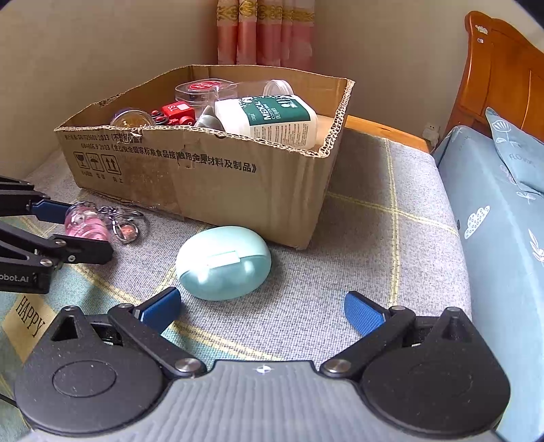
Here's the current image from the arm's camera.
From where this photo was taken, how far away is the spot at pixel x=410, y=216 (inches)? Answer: around 8.3 inches
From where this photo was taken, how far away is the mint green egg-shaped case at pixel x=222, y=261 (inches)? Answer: around 5.7 inches
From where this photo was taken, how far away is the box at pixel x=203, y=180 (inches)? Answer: around 6.1 inches
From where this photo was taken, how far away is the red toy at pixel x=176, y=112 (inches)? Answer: around 9.3 inches
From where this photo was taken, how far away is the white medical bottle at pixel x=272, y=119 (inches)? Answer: around 7.6 inches
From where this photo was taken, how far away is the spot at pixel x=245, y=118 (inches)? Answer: around 7.5 inches
